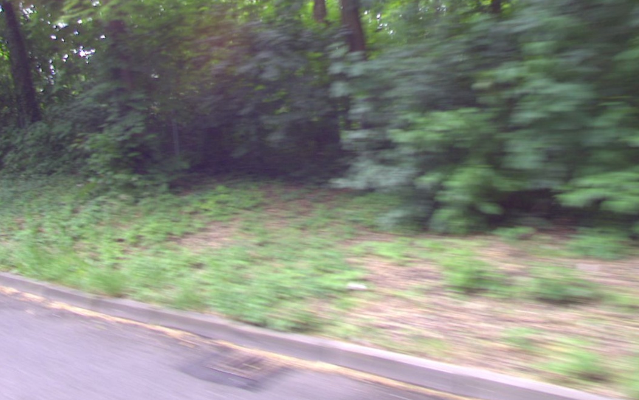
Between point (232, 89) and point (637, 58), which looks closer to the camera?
point (637, 58)

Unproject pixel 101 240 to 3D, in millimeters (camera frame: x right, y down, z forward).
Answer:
(-3244, 584, 8726)

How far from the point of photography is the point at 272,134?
32.7 ft

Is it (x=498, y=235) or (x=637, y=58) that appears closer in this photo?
(x=637, y=58)

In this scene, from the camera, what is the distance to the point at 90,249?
329 inches

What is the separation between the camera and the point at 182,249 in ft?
25.8

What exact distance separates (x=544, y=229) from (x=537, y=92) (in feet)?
4.53

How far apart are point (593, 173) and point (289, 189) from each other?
5650mm

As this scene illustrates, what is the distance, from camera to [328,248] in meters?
6.92

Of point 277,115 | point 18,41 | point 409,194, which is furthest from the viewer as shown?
point 18,41

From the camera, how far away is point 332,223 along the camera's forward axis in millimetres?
7932

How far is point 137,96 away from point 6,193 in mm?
4967

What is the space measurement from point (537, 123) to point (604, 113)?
1057 mm

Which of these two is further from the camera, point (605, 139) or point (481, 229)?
point (481, 229)

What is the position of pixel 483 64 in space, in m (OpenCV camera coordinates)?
(1.95, -1.60, 7.54)

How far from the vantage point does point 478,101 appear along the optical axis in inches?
297

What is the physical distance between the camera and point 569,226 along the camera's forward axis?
6520 millimetres

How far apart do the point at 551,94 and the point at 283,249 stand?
3380 millimetres

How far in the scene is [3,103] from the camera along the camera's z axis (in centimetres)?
1859

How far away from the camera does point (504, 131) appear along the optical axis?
6.77m

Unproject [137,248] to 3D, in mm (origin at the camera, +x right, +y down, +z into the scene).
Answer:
(-2363, 615, 7651)

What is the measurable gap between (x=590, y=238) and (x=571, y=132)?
1105 mm

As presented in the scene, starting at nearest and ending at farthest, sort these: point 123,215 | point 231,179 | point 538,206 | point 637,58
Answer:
point 637,58, point 538,206, point 123,215, point 231,179
